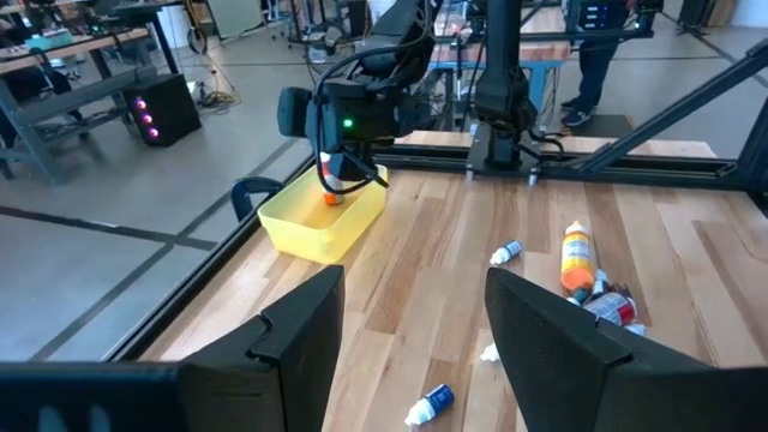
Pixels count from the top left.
The lateral shift required before the jaws line up with the yellow tray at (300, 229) is 12.7 cm left.
Only counting the approach direction, the yellow tray is forward of the fingertip plane by 39.2 cm.
To be in line with the orange-labelled bottle at (577, 270), the fingertips should slide 21.4 cm right.
Along where the gripper points, the separation between its tips and the orange-labelled bottle at (577, 270) is 31.1 cm.
